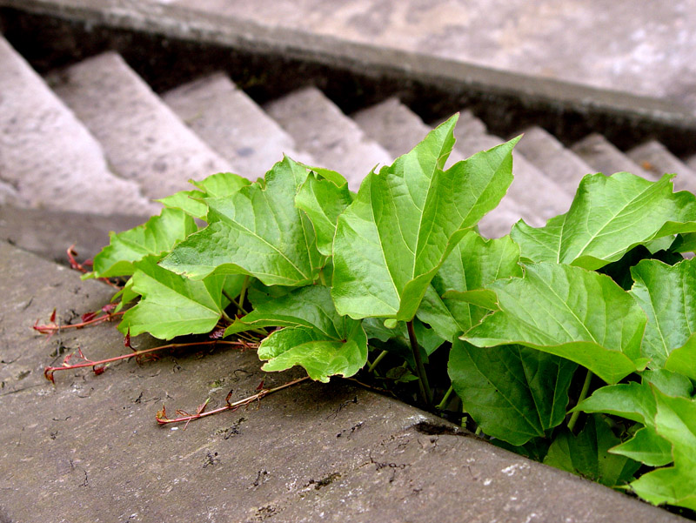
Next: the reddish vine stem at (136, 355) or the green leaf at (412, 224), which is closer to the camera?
the green leaf
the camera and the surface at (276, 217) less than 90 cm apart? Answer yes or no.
yes
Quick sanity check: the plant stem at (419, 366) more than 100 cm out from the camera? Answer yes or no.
no
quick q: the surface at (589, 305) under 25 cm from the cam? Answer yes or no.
no
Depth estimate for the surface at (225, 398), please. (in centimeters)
60 cm
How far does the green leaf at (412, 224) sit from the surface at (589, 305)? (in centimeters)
11 cm
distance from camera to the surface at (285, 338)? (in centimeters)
55 cm
